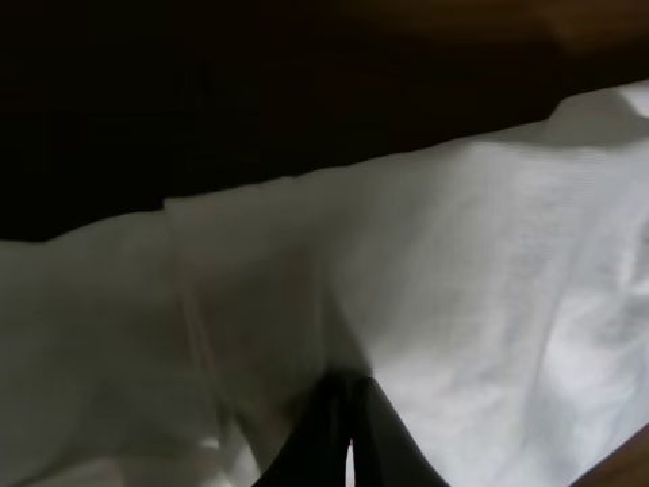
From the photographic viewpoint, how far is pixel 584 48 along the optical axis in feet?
0.42

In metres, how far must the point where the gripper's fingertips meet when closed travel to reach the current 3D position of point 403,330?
0.02

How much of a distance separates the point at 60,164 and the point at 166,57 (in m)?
0.03

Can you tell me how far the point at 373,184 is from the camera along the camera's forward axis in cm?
10.3

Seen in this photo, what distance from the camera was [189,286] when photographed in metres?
0.09

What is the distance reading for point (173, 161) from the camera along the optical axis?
97 millimetres

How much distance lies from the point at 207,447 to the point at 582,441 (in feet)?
0.44

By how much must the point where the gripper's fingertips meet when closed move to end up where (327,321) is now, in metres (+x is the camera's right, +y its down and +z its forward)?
(-0.004, -0.016, 0.007)

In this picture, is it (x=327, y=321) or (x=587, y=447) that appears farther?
(x=587, y=447)

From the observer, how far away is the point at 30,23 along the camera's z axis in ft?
0.27

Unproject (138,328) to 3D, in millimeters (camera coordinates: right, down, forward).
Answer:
(-38, 18, 93)

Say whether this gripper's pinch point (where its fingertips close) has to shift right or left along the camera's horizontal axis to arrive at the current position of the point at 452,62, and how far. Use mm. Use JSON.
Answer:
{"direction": "right", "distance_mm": 29}

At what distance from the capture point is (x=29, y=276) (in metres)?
0.09

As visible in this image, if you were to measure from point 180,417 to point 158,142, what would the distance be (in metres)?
0.06

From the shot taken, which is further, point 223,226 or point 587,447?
point 587,447

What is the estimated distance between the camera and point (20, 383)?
0.09 metres

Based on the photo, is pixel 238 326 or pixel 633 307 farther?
pixel 633 307

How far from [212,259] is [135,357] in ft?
0.09

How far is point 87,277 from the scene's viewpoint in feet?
0.29

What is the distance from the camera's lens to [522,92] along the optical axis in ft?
0.41

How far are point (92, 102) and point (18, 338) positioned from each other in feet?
0.16

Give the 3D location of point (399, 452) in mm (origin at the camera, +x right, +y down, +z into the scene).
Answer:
(11, 30, 61)

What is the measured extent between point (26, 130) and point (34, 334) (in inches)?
1.57

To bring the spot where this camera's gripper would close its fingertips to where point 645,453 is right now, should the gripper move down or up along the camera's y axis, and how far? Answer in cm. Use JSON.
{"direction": "down", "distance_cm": 7.6}

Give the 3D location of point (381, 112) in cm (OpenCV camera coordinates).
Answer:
(1.5, -3.3, 11.1)
